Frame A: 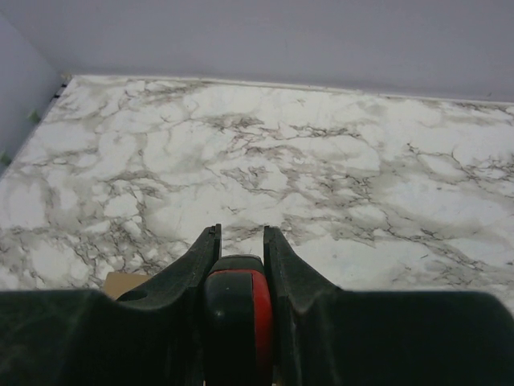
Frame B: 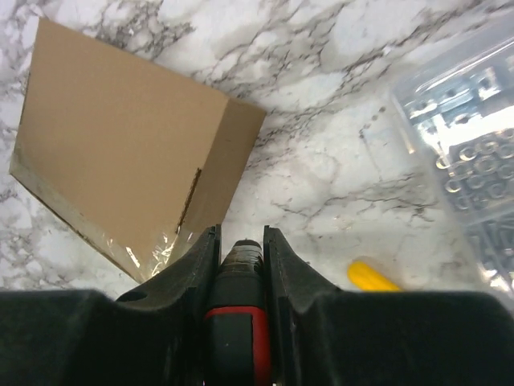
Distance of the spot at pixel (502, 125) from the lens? 8.0 inches
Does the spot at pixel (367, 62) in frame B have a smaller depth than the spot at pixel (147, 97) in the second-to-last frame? Yep
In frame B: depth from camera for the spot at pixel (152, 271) 10.9 inches
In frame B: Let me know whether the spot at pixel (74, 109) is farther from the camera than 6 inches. Yep
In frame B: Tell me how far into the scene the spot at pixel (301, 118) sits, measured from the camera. 10.7 inches
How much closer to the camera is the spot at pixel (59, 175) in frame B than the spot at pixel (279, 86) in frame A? 7.0 inches
